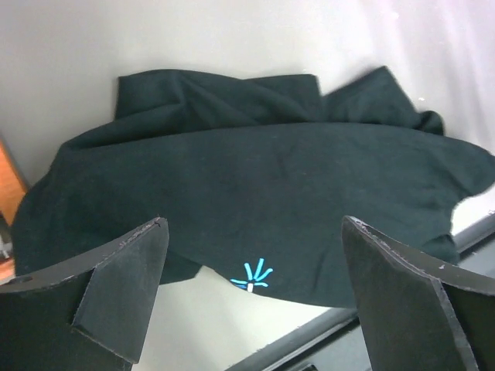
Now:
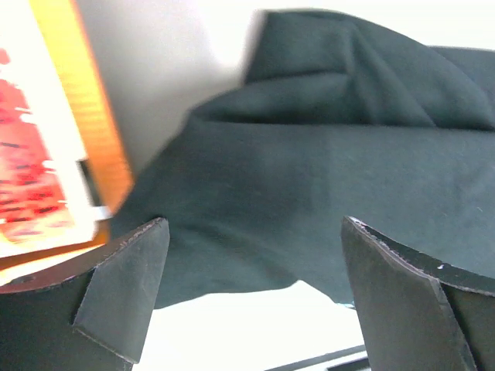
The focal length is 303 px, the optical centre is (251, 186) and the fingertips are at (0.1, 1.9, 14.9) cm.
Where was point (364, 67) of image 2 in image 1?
[196, 98]
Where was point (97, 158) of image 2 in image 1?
[4, 194]
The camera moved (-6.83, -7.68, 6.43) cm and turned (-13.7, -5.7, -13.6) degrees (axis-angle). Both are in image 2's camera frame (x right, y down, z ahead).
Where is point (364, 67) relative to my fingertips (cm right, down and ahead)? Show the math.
In image 1: (196, 98)
Lens distortion: small
With the camera's turn undone = (196, 98) rotated by (13.7, 5.7, 13.6) degrees = (256, 5)
Shift in x = 256 - 364 = -108 px
Pixels from centre = 256 - 251 = 5 px
Depth = (focal length * move right - pixels from centre * move ahead) / shift = (303 * (-6.83) - 5 * 6.43) / (-108) = (-2069.49 - 32.15) / (-108) = -2101.64 / (-108) = 19.5 cm
Right of the camera = (x - centre x) * depth / focal length = (364 - 251) * 19.5 / 303 = 7.3 cm
Down from the camera = (y - centre y) * depth / focal length = (67 - 186) * 19.5 / 303 = -7.7 cm
From the fingertips = (right, down, depth) - fingertips = (7.3, -7.7, 19.5) - (0.1, 1.9, 14.9) = (7.2, -9.6, 4.6) cm
Would the fingertips close on that exact spot? no
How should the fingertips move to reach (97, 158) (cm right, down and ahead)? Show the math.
In image 1: (4, 194)
Lens distortion: small
With the camera's turn undone = (4, 194) rotated by (13.7, 5.7, 13.6) degrees = (54, 69)
Shift in y = 69 - 158 = -89 px
Pixels from centre = 69 - 186 = -117 px
Depth = (focal length * move down - pixels from centre * move ahead) / shift = (303 * (-7.68) - (-117) * 6.43) / (-89) = (-2327.04 - (-752.31)) / (-89) = -1574.73 / (-89) = 17.7 cm
Right of the camera = (x - centre x) * depth / focal length = (97 - 251) * 17.7 / 303 = -9.0 cm
Down from the camera = (y - centre y) * depth / focal length = (158 - 186) * 17.7 / 303 = -1.6 cm
From the fingertips = (right, down, depth) - fingertips = (-9.0, -1.6, 17.7) - (0.1, 1.9, 14.9) = (-9.1, -3.5, 2.8) cm
Would the fingertips close on that exact spot? no
